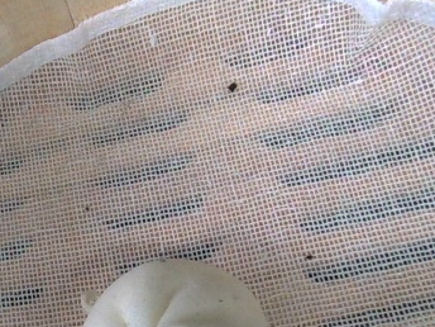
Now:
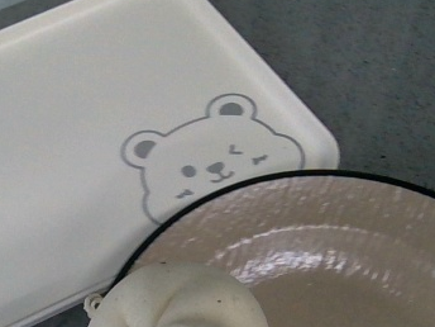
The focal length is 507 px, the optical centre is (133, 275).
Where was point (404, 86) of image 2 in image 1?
out of view
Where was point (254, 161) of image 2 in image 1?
out of view
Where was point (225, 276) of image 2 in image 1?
moved
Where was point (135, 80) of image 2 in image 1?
out of view
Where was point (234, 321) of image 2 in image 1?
moved
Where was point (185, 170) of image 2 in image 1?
out of view
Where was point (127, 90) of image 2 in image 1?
out of view
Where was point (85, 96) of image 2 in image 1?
out of view
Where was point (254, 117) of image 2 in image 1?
out of view
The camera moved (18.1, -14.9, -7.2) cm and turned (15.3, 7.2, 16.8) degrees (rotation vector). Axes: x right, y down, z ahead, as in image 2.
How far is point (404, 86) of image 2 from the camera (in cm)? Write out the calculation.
Match in image 1: out of view, so can't triangulate
Depth ≈ 35.0 cm
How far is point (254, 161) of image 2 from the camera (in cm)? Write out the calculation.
Match in image 1: out of view, so can't triangulate
Depth ≈ 33.4 cm
